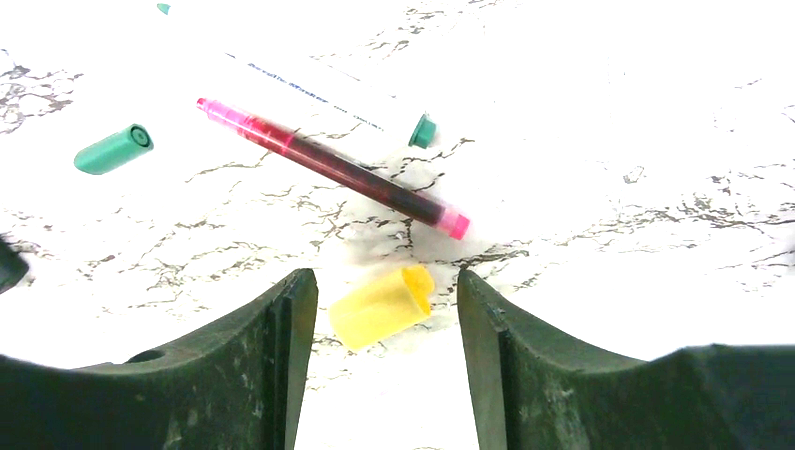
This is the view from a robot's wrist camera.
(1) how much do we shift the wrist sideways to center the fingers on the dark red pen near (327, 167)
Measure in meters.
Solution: 0.022 to the left
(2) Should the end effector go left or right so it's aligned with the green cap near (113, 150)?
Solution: left
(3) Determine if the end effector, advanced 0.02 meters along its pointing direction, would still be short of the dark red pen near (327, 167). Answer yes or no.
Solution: Yes.
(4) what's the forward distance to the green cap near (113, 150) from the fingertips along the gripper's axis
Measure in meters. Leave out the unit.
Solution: 0.050
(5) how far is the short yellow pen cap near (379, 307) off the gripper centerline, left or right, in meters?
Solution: 0.003 to the left
